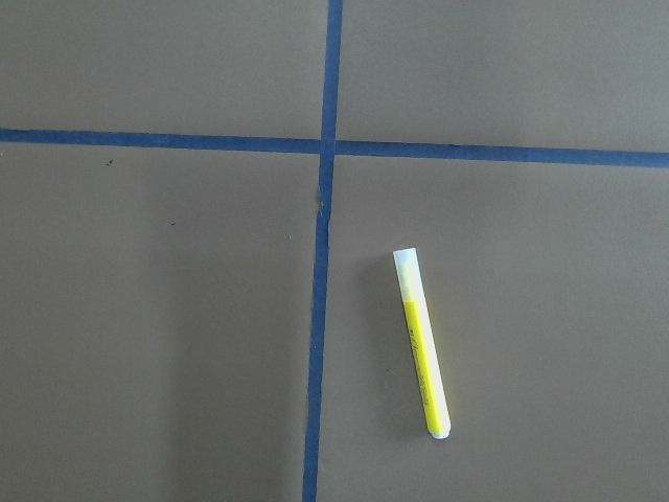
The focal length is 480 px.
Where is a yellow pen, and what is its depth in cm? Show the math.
Location: (437, 418)
Opposite edges: (404, 250), (441, 439)
Size in pixels = √((441 - 404)² + (439 - 250)²) = 193 px
Actual size ≈ 13.5 cm
Depth = focal length · actual size / size in pixels = 480 · 13.5 / 193 = 33.6 cm
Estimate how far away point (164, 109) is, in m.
0.35
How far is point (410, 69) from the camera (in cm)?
34.1
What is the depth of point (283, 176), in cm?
34.7
